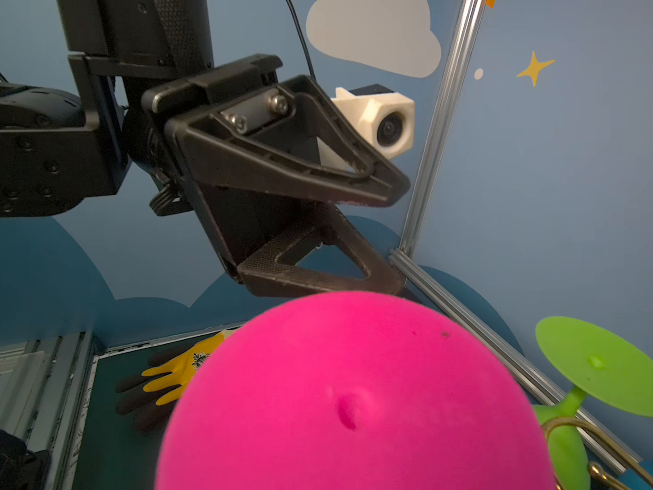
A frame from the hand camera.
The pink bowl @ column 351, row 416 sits 3.9 centimetres from the gripper's fingertips.
